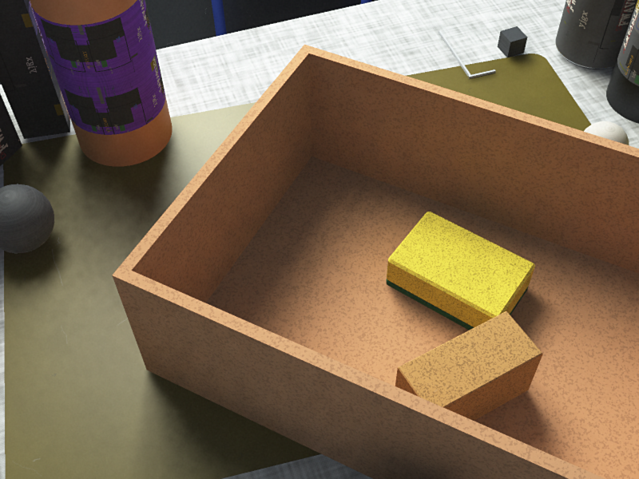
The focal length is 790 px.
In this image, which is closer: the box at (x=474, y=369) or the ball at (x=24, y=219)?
For the box at (x=474, y=369) versus the ball at (x=24, y=219), closer to the camera is the box.
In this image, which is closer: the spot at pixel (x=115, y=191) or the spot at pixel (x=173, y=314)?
For the spot at pixel (x=115, y=191) versus the spot at pixel (x=173, y=314), closer to the camera is the spot at pixel (x=173, y=314).
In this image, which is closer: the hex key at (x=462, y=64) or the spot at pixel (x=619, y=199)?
For the hex key at (x=462, y=64) versus the spot at pixel (x=619, y=199), closer to the camera is the spot at pixel (x=619, y=199).
